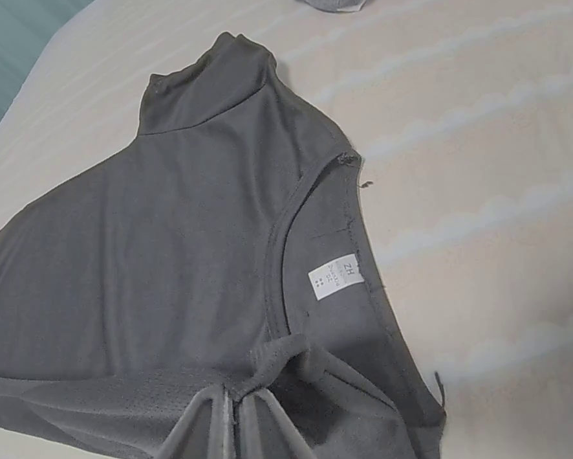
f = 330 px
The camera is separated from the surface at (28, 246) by 37.9 cm.
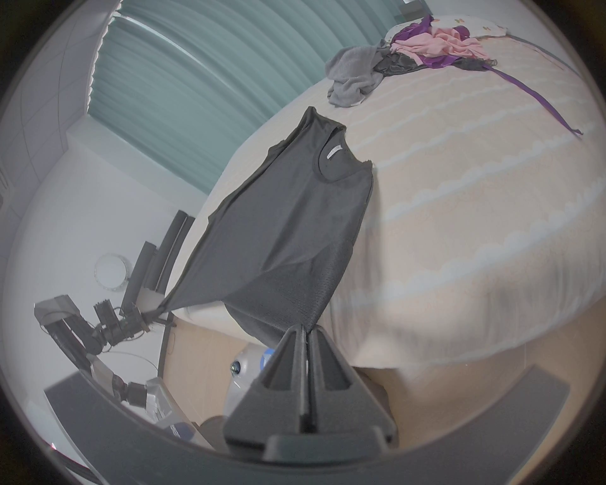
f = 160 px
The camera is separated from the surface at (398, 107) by 21.7 cm.
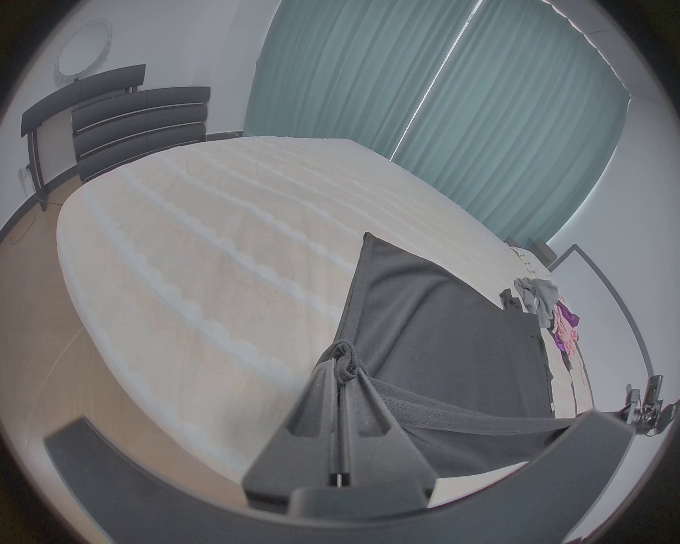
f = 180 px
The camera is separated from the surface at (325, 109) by 134.7 cm.
